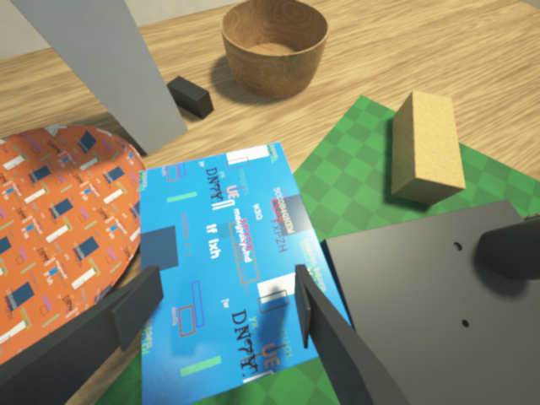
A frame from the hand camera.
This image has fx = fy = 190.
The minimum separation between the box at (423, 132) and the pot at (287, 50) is 0.143 meters.
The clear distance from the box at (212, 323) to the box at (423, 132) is 0.138 meters.
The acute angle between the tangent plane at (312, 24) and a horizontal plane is 87 deg.
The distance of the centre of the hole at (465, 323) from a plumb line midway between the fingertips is 0.201 meters.
